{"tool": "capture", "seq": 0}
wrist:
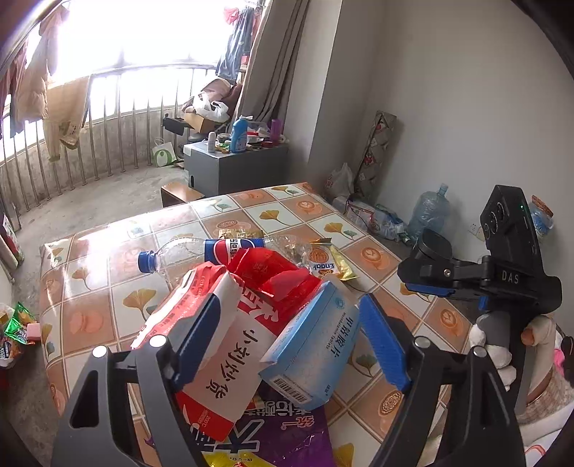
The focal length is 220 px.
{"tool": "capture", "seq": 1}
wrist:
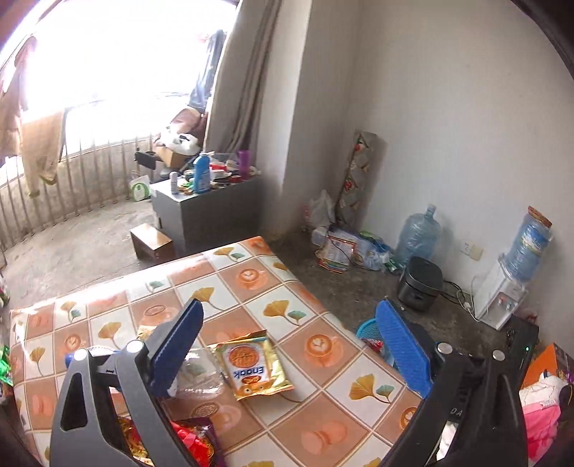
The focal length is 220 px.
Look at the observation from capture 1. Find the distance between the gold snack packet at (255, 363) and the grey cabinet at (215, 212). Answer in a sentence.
The estimated distance from the grey cabinet at (215, 212) to the gold snack packet at (255, 363) is 92.7 cm.
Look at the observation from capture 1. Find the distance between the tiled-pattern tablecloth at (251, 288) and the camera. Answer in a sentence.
The tiled-pattern tablecloth at (251, 288) appears at a camera distance of 41.3 cm.
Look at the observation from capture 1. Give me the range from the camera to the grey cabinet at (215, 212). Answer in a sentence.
Looking through the camera, the grey cabinet at (215, 212) is about 108.5 cm away.
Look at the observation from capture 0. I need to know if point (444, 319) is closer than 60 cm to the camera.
yes
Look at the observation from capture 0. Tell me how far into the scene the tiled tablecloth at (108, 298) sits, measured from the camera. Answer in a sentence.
The distance between the lens and the tiled tablecloth at (108, 298) is 23.1 cm.
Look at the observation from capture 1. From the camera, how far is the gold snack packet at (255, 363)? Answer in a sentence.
The gold snack packet at (255, 363) appears at a camera distance of 27.8 cm.
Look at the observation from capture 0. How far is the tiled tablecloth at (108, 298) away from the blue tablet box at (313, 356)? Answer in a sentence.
A string stretched from the tiled tablecloth at (108, 298) to the blue tablet box at (313, 356) would measure 28.6 cm.
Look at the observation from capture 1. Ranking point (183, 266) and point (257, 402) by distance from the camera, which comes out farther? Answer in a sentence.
For point (183, 266) versus point (257, 402), the deeper object is point (183, 266).
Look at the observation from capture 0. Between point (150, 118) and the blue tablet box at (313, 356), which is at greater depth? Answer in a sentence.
Between point (150, 118) and the blue tablet box at (313, 356), the greater distance from the camera belongs to point (150, 118).
